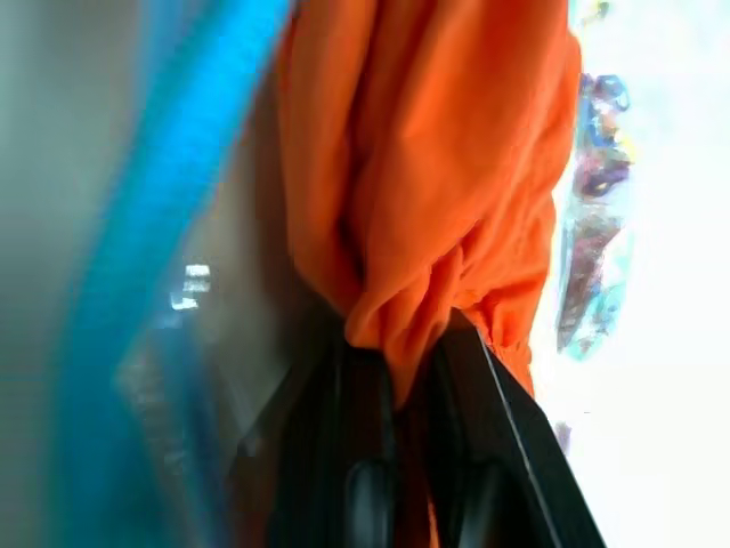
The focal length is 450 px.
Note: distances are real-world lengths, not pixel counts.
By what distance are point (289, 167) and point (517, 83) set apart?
0.034 metres

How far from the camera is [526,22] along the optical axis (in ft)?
0.201

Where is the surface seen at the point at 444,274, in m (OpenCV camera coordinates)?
(0.013, 0.000, 0.066)

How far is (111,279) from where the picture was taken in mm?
72

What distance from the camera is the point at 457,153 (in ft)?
0.209

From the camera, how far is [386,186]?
63mm

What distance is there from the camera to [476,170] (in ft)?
0.207

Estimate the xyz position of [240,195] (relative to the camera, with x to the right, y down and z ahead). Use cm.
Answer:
(-1.9, -1.3, 7.4)

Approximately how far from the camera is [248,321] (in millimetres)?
79

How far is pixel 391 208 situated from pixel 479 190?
1.3cm

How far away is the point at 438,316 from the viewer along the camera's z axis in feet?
0.217

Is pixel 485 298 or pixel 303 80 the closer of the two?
pixel 303 80

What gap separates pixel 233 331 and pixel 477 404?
4.2 centimetres

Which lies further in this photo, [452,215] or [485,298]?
[485,298]

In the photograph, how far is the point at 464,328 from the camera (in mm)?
69

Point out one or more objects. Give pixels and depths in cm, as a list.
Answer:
- orange cloth [435,171]: 6.3 cm

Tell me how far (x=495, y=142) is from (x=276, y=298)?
4.4 cm
